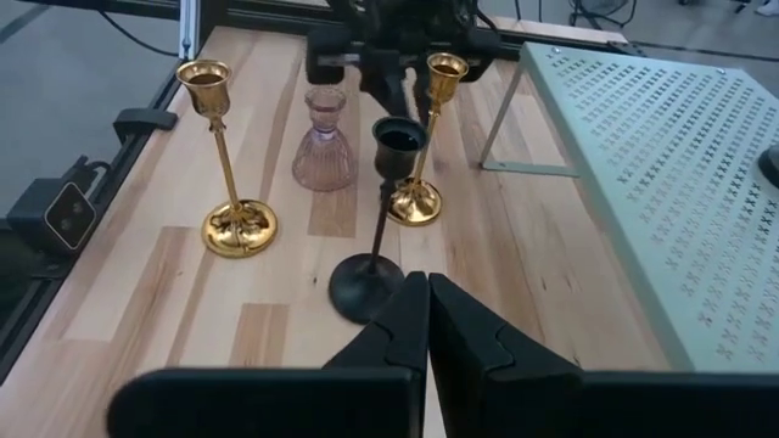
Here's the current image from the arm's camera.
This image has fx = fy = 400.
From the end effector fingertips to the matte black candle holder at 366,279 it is 9.1 in.
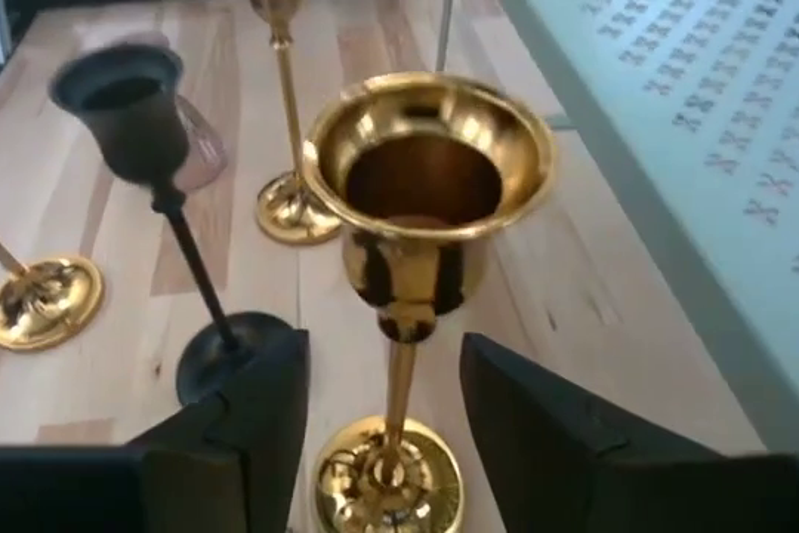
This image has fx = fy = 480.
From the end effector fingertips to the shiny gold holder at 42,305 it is 9.7 in.
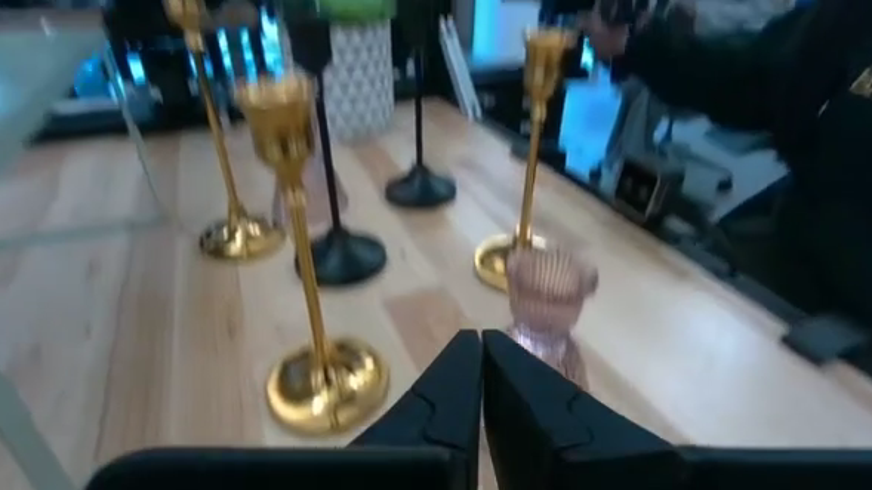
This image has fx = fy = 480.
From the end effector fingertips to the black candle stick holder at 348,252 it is 10.0 in.
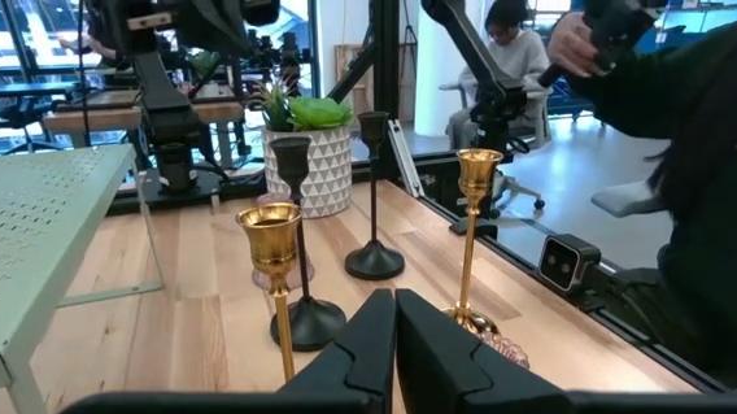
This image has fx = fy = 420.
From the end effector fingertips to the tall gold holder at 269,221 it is 4.6 in.
